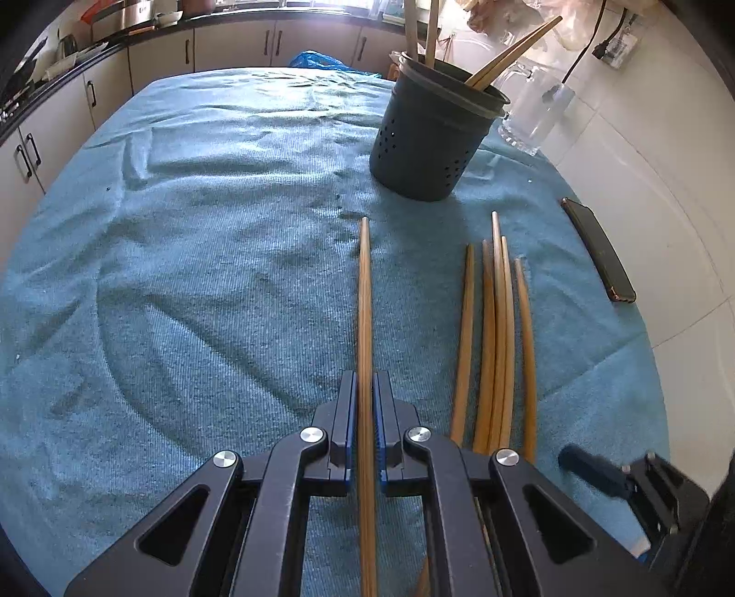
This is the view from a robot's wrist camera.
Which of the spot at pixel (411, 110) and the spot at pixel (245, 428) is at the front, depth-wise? The spot at pixel (245, 428) sits closer.
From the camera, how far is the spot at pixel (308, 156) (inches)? About 8.1 inches.
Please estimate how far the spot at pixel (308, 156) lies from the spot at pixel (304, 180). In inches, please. Around 1.5 inches.
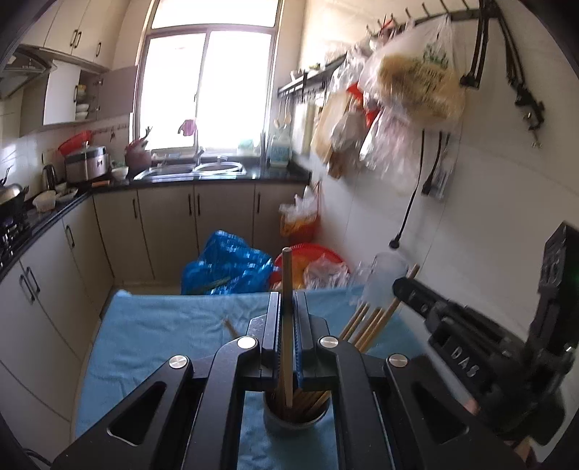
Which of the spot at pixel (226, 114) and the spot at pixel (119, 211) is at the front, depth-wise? The spot at pixel (119, 211) sits closer.
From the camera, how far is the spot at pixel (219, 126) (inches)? About 62.9 inches.
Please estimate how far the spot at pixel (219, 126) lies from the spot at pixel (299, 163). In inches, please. Around 30.0 inches.
